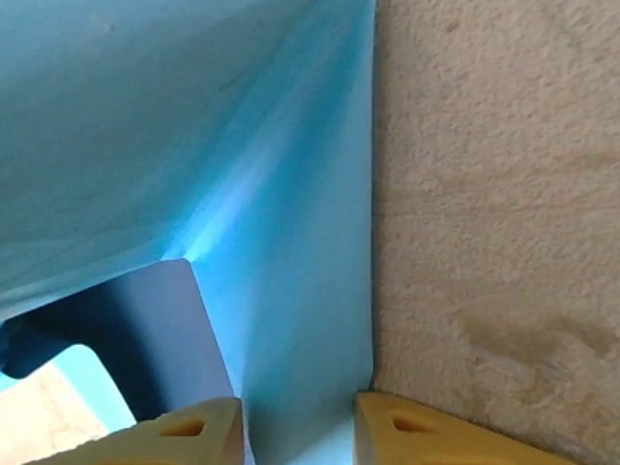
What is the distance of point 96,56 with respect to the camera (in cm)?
5.6

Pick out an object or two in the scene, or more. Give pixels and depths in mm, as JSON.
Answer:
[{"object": "paper", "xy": [293, 297], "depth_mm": 85}]

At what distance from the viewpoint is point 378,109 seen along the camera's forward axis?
0.069m

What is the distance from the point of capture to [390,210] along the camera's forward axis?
0.074m

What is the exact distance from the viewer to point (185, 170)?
7.5 cm

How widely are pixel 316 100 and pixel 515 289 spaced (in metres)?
0.029

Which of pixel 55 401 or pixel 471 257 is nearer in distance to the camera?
pixel 471 257

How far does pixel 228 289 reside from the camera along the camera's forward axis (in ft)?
0.312

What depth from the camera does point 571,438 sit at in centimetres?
7.1

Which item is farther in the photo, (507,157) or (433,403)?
(433,403)

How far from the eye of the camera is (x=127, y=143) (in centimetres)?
6.5

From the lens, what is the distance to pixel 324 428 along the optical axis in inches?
3.80

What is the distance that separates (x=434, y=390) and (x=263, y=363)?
0.027 metres

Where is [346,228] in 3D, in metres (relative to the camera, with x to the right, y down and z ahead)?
(0.004, -0.001, 0.075)

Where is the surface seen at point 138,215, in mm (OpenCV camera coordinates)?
(-21, -2, 77)

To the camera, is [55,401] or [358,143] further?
[55,401]

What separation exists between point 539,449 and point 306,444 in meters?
0.037

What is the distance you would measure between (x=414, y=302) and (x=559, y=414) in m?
0.020
